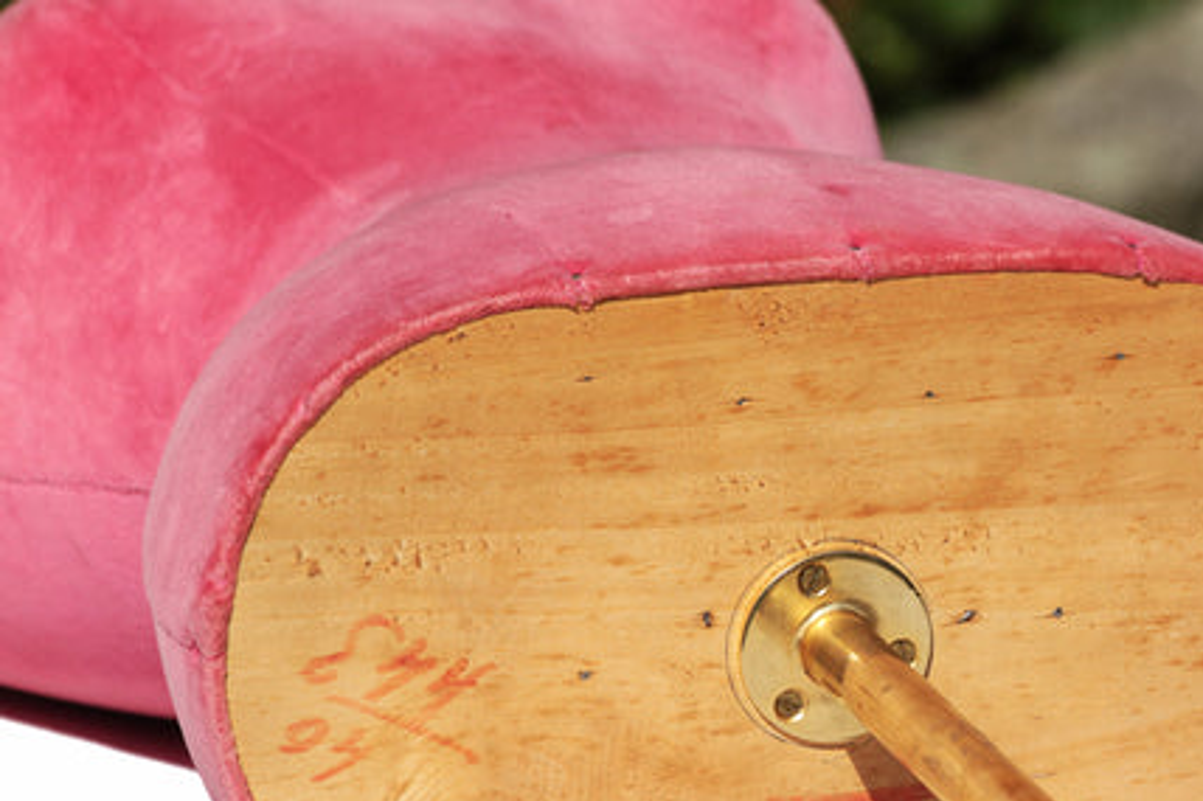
measured depth of the surface at x=1195, y=274 = 0.978 meters.
the circular metal plate distance from viewpoint = 0.975 meters.
depth reading for the surface at x=774, y=43 = 1.333 meters.
the brass tube rod at x=971, y=774 distance to camera = 0.912 meters.
the wooden oval base at x=633, y=543 depth (from camera) = 0.962 meters.
